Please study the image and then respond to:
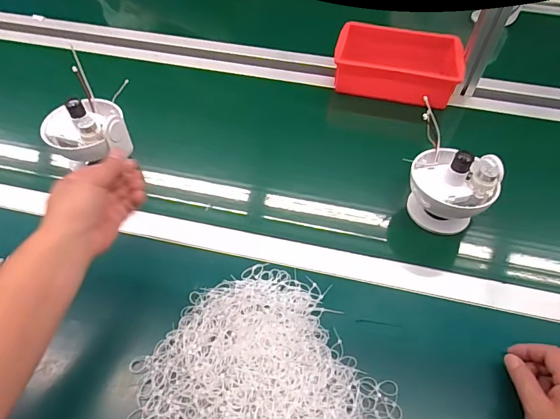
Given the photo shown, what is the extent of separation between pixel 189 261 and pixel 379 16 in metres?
0.875

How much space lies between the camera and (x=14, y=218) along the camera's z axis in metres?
0.563

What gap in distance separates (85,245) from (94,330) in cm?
14.3

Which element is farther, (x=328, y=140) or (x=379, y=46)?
(x=328, y=140)

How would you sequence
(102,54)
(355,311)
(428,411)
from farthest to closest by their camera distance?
(102,54) > (355,311) > (428,411)

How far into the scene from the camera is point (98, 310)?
1.607 feet

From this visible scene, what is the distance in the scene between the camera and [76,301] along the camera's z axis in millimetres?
480

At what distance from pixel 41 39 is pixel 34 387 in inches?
33.88

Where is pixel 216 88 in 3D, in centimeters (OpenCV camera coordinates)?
(-18.2, -34.9, 111.0)

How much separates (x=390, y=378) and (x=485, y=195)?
0.271 metres

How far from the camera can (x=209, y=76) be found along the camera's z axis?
1.094 metres

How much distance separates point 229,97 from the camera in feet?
3.668

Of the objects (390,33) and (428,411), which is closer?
(428,411)

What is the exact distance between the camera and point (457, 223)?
21.88 inches

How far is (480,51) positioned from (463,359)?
0.548 meters

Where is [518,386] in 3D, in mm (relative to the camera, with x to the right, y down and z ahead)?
(250, 186, 404)

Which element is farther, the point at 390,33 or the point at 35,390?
the point at 390,33

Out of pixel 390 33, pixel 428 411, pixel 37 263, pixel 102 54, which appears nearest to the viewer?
pixel 37 263

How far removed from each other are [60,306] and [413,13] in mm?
992

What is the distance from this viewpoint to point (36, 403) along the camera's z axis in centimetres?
41.7

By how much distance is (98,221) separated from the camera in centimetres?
41.8

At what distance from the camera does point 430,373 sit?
1.406ft

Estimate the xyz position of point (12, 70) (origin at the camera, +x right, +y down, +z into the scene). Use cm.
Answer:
(-64.7, -33.7, 93.5)
